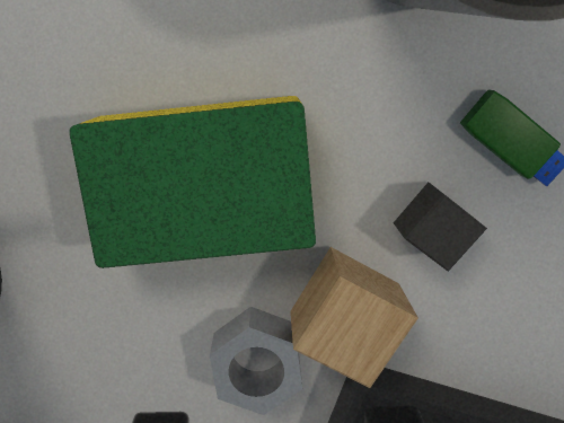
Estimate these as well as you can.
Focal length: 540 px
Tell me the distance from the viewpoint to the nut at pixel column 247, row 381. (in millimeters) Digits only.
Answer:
256
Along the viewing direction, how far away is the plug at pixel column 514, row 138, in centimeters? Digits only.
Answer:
22.7
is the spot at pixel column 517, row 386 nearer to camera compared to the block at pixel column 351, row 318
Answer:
nope
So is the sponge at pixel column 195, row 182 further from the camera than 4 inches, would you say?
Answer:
yep
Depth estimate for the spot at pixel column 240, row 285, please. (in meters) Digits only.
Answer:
0.253
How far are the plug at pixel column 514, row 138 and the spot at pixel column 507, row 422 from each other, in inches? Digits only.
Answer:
5.1
